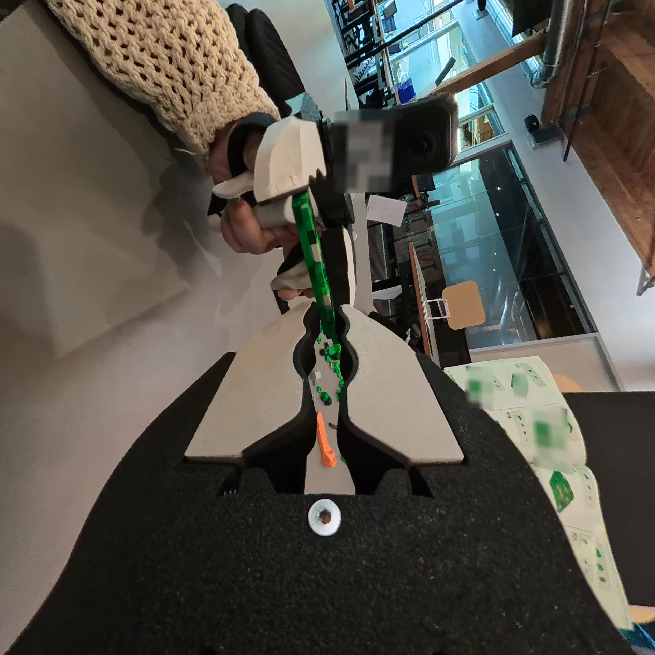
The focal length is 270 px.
**Point (140, 446) is how far from the camera? I need it in millimetres. Answer in JSON.**
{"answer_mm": 65}

**Tell me which of the plate at (315, 255) and point (646, 244) is more distant from the lens. Answer in JSON.**
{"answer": "point (646, 244)"}

**Camera-to-point (304, 421) range? I need it in millimetres. Answer in JSON.**
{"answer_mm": 71}

**Please give distance of the plate at (315, 255) from point (525, 185). I need it in millimetres. Answer in JSON.**
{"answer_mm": 5775}

